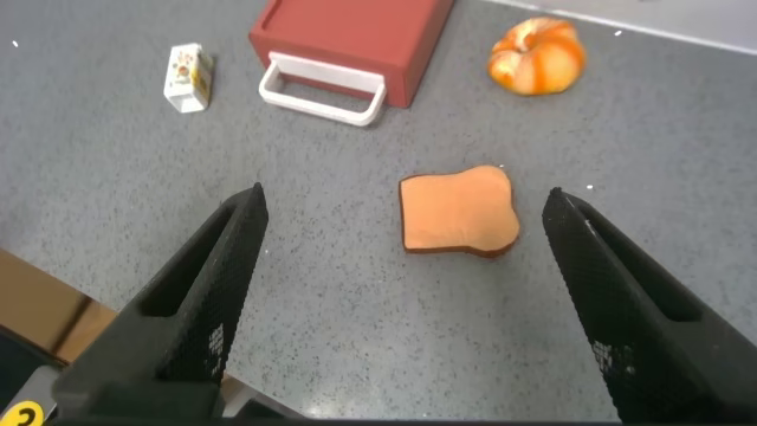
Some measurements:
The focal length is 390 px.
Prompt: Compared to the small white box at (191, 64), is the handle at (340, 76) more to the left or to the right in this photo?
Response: right

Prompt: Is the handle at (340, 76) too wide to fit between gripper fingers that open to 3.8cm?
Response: yes

